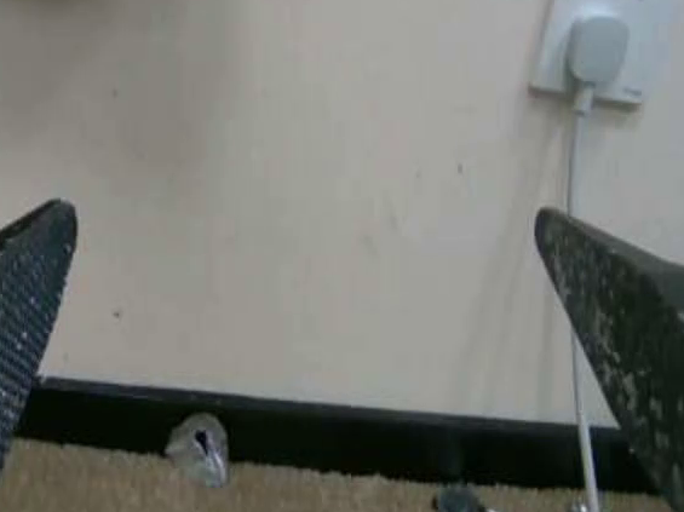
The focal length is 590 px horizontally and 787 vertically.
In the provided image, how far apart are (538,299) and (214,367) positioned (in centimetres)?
26.6

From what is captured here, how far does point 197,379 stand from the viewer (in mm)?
501

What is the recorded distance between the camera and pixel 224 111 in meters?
0.41

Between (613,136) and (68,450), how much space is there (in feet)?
1.56

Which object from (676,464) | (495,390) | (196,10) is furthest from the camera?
(495,390)

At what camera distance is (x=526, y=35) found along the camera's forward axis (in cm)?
39.9

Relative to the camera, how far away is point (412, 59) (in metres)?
0.40

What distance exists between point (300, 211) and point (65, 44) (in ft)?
0.62

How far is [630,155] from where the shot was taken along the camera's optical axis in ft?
1.46

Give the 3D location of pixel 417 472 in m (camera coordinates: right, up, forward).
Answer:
(0.063, -0.142, 0.542)

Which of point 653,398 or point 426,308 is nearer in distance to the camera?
point 653,398

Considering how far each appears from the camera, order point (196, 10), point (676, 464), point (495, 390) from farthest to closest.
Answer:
point (495, 390) > point (196, 10) > point (676, 464)

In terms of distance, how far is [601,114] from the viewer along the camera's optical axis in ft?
1.40

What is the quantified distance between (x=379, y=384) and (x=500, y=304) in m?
0.11

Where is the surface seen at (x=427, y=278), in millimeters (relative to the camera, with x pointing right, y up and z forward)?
(65, -13, 474)

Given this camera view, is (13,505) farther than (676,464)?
Yes

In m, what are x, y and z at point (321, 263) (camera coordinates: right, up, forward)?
(-0.017, -0.004, 0.461)

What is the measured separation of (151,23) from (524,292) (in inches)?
12.68

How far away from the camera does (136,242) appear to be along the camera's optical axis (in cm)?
44.5

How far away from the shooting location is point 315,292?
0.47 meters

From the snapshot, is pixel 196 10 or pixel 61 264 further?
pixel 196 10

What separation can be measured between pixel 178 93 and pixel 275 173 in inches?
3.24

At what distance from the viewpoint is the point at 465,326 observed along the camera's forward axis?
1.629 ft
